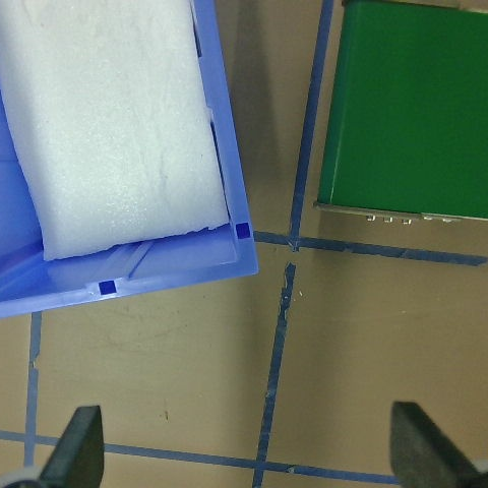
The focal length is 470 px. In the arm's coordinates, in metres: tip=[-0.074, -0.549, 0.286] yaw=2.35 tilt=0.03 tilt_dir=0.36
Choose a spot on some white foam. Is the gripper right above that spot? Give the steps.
White foam: pixel (107, 111)
Where the gripper would land: (224, 263)
Offset right in the picture ≈ -0.098 m
Offset up in the picture ≈ 0.139 m
Picture right, in the arm's axes = (cos(yaw), sin(yaw)) = (cos(2.35), sin(2.35)) = (-0.703, 0.711)
Picture up, in the arm's axes = (-sin(yaw), cos(yaw)) = (-0.711, -0.703)
Move = offset right · picture right + offset up · picture up = -0.098 · (-0.703, 0.711) + 0.139 · (-0.711, -0.703) = (-0.030, -0.167) m
Target = tip + move = (-0.074, -0.549) + (-0.030, -0.167) = (-0.104, -0.716) m
Length of the move = √((-0.030)² + (-0.167)²) = 0.170 m
Lined up (within 0.02 m)? 0.170 ≥ 0.02, so no
